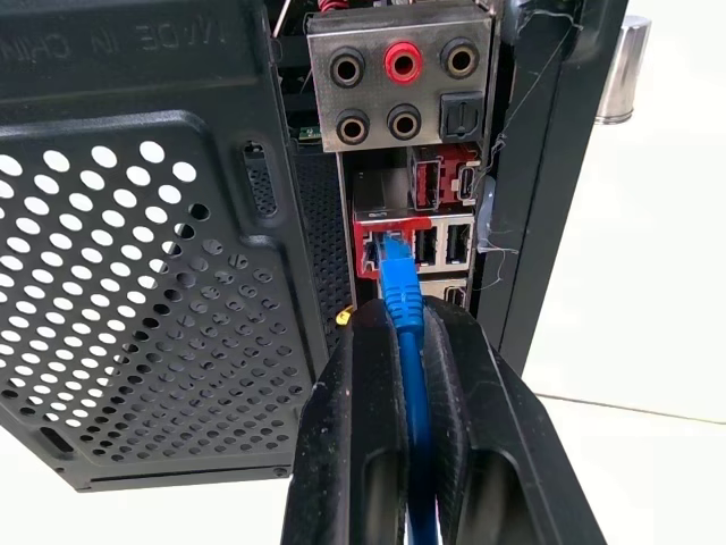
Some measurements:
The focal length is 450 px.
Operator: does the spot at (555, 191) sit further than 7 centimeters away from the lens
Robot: Yes.
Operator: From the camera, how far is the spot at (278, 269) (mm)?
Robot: Approx. 123 millimeters.
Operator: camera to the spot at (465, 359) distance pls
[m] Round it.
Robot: Approx. 0.07 meters.
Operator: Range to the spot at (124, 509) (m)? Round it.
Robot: Approx. 0.20 meters.
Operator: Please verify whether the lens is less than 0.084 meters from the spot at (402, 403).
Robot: Yes.
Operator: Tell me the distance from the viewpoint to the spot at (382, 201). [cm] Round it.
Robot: Approx. 12 centimeters.
